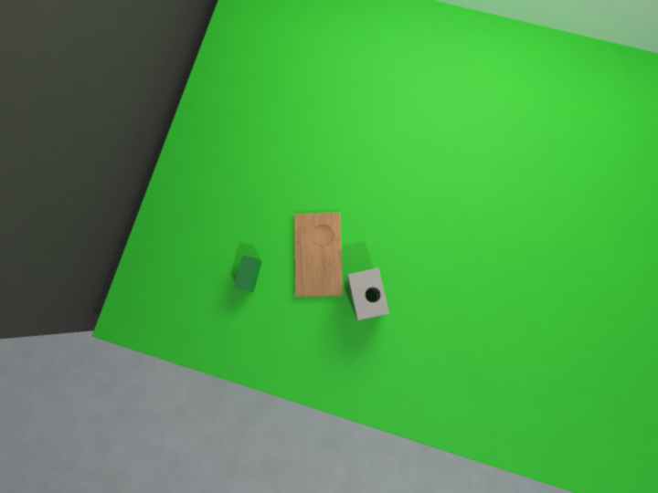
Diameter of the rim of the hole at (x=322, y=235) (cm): 4.1
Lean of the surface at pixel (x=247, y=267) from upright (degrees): 90
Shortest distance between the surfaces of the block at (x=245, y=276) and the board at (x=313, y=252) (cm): 6.2
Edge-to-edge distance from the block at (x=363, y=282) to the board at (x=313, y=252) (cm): 1.0
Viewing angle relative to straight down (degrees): 9
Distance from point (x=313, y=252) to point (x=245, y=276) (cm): 12.9
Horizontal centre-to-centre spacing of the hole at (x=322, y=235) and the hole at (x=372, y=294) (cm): 13.9
